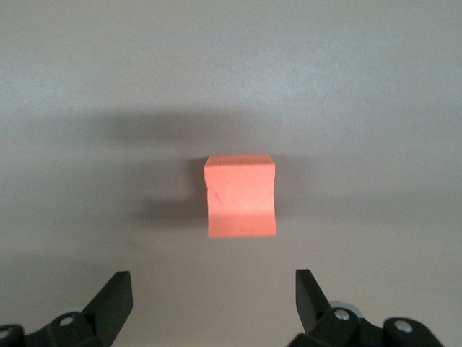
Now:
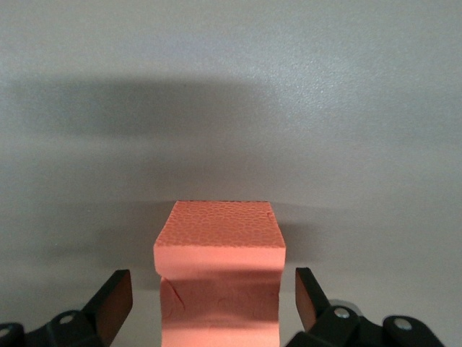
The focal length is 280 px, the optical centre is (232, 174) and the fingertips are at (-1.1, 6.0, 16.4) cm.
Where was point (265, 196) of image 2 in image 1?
[265, 150]
